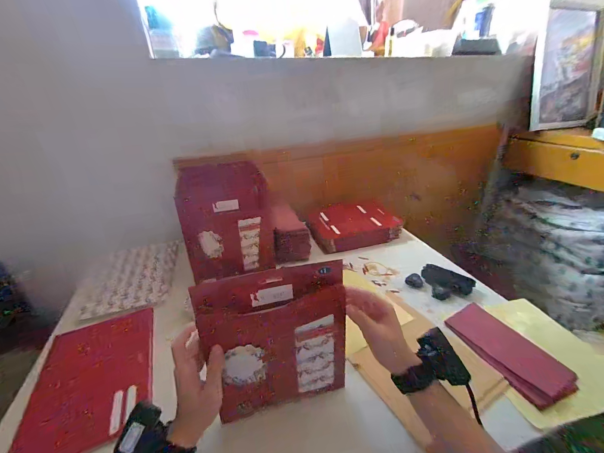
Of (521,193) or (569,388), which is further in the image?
(521,193)

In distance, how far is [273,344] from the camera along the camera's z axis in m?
0.371

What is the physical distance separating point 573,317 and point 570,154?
676 mm

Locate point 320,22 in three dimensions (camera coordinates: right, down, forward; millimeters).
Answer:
(82, -881, 1179)

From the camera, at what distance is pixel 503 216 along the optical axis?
1.141 meters

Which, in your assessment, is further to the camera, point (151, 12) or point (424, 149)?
point (424, 149)

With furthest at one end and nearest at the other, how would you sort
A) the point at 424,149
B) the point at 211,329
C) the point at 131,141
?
the point at 424,149 > the point at 131,141 > the point at 211,329

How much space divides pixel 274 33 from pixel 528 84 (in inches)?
41.72

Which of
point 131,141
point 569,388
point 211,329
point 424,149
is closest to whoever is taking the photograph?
point 211,329

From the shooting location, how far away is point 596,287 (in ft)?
3.557

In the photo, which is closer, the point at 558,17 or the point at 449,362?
the point at 449,362

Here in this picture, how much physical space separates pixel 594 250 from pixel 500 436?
3.334 ft

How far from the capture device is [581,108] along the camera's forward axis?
119.2 cm

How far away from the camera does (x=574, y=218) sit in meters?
1.049

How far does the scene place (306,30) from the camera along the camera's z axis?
1167 millimetres

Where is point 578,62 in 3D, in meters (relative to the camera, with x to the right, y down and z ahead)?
(1.190, -0.704, 1.173)

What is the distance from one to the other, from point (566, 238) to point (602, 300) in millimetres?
308

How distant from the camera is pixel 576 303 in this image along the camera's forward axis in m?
1.135

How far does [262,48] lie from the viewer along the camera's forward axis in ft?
2.791

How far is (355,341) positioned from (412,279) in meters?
0.263

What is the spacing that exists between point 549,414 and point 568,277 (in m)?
1.026

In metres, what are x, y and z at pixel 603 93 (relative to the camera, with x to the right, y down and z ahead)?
(1.148, -0.507, 1.039)

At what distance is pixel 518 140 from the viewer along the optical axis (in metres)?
1.196
